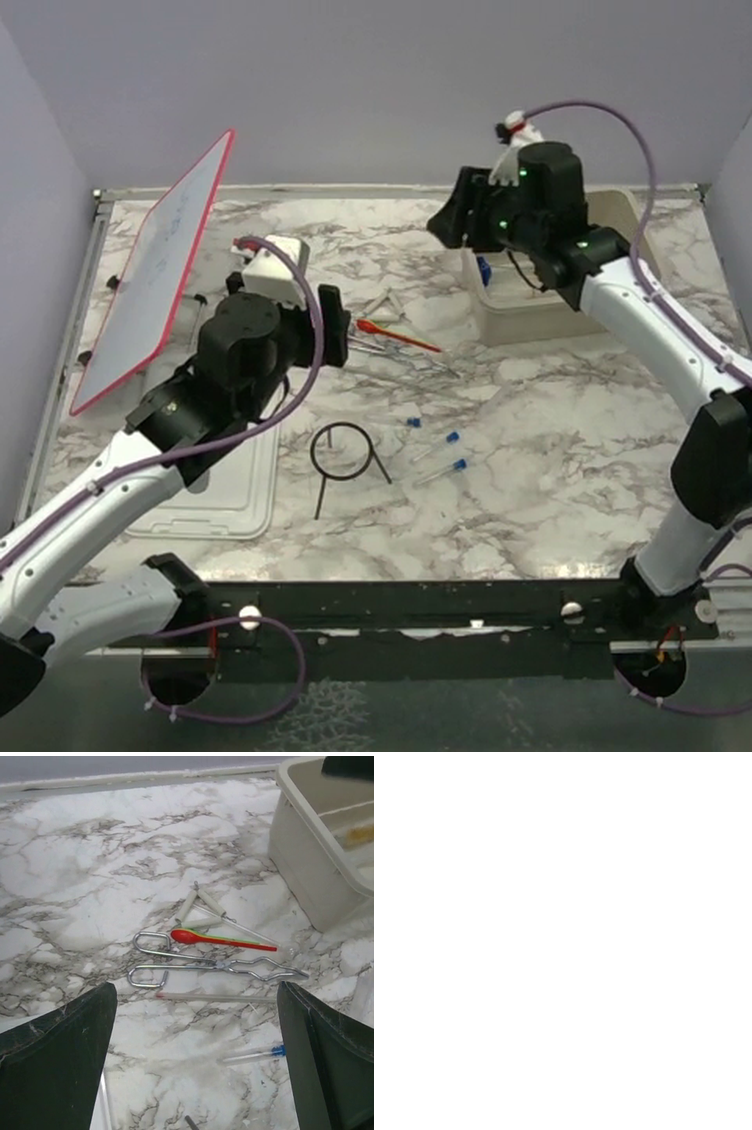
Q: Less than 80cm between the lens and the tub at [318, 896]?
A: Yes.
Q: Next: the stick at [217, 998] or the spot at [87, 1045], which is closer to the camera?
A: spot at [87, 1045]
Q: Could you estimate how far the spot at [337, 883] is from the camera (cm)?
A: 37.8
